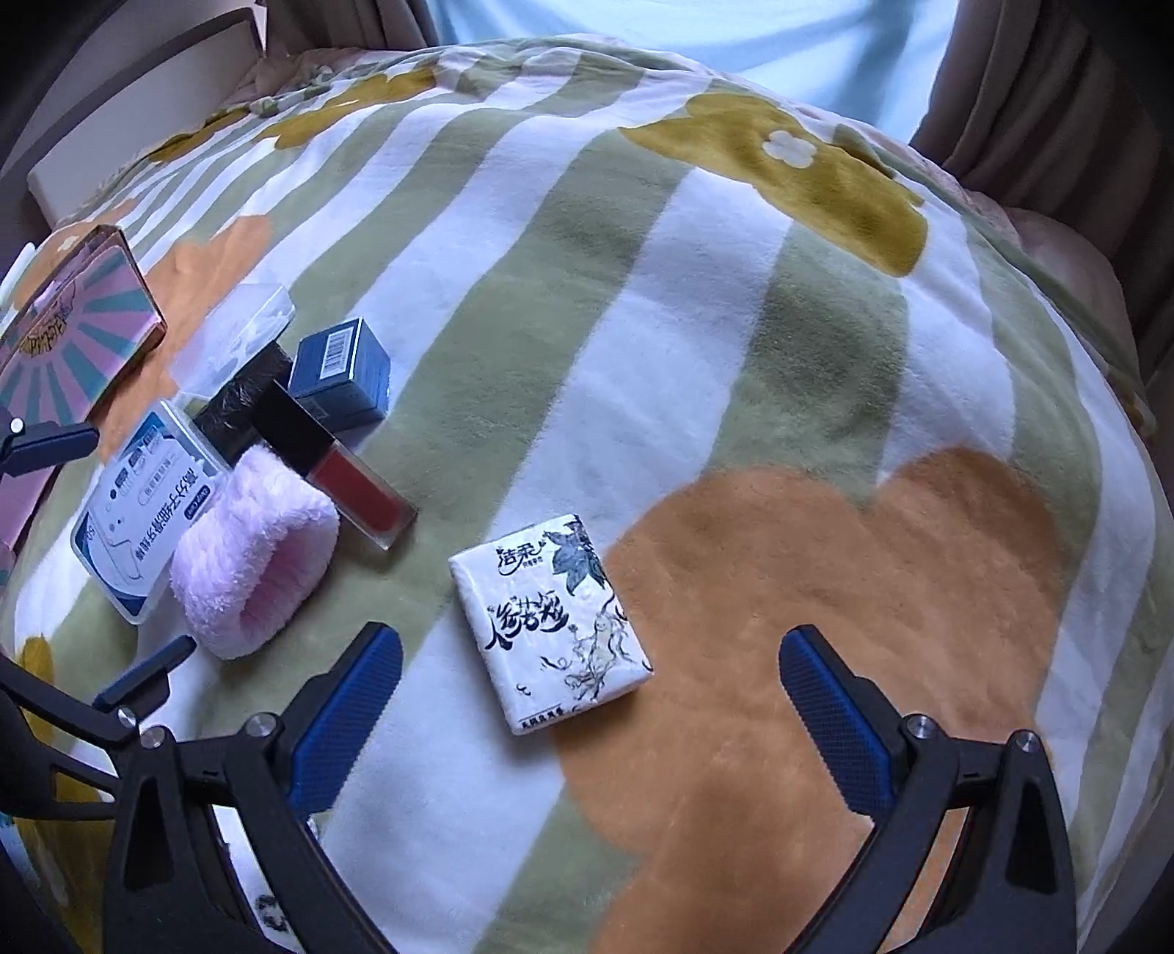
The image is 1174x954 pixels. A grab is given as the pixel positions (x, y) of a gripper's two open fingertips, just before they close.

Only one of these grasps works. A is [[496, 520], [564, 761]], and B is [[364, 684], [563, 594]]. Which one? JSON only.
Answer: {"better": "A", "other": "finger_hits_object"}

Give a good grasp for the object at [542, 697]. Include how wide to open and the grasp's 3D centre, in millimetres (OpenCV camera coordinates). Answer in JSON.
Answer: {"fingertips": [[455, 663], [643, 584]], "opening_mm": 70, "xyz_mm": [-12, 42, 146]}

